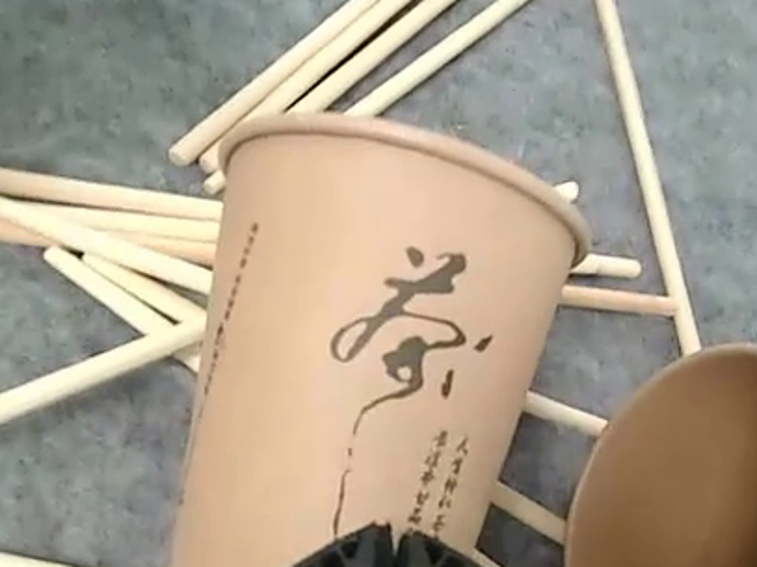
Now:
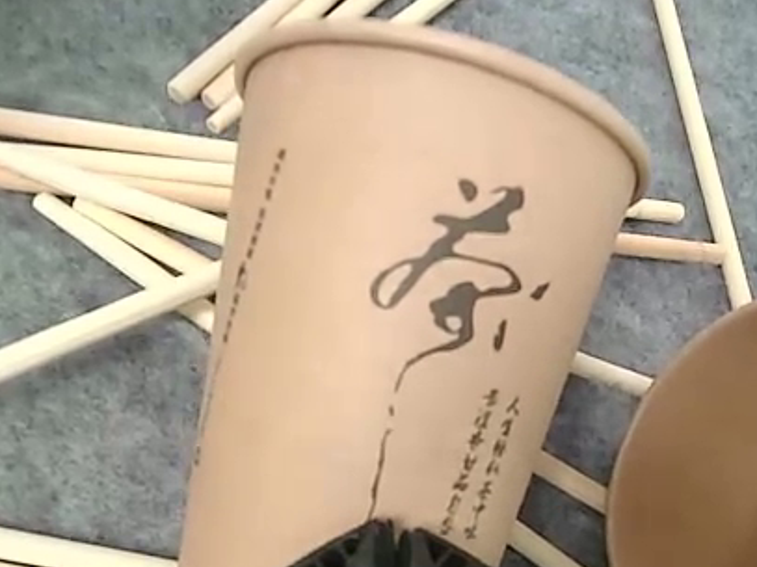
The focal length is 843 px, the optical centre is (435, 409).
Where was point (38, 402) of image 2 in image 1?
[44, 438]
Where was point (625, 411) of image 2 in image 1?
[583, 451]
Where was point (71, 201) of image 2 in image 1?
[80, 256]
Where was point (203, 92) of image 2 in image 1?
[201, 157]
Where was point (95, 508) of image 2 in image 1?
[96, 536]
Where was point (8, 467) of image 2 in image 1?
[16, 498]
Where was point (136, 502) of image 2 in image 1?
[133, 531]
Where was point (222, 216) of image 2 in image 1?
[212, 273]
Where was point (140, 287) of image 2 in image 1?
[141, 334]
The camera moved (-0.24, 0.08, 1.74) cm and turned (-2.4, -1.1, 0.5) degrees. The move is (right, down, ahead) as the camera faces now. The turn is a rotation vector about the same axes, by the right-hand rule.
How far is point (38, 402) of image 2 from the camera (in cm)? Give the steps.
In image 1: (44, 438)
Lens distortion: small
With the camera's turn undone = (44, 438) rotated by (2.4, 1.1, -0.5) degrees = (64, 406)
Parallax in x = 64 - 38 = 26 px
Pixels from centre = 64 - 435 = -371 px
Depth = (focal length * move right - pixels from centre * move ahead) / parallax = (843 * (-0.24) - (-371) * 1.74) / 26 = (-202.32 - (-645.54)) / 26 = 443.22 / 26 = 17.0 cm
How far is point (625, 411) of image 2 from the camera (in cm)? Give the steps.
In image 1: (583, 451)
Lens distortion: small
With the camera's turn undone = (583, 451) rotated by (2.4, 1.1, -0.5) degrees = (600, 414)
Parallax in x = 600 - 625 = -25 px
Pixels from centre = 600 - 435 = 165 px
Depth = (focal length * move right - pixels from centre * move ahead) / parallax = (843 * (-0.24) - 165 * 1.74) / (-25) = (-202.32 - 287.1) / (-25) = -489.42 / (-25) = 19.6 cm
